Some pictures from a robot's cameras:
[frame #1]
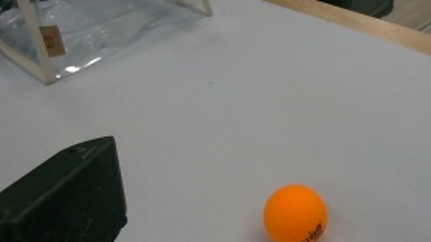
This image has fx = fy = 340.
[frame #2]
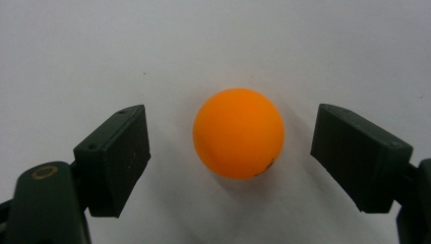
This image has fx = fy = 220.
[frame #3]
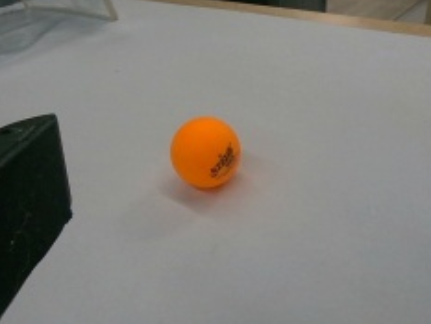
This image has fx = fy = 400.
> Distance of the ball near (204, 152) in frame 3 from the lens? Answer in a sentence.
The ball near (204, 152) in frame 3 has a depth from the camera of 21.4 cm.
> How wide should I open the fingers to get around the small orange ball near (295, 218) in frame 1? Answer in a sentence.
The real-world width of the small orange ball near (295, 218) in frame 1 is close to 3.9 cm.
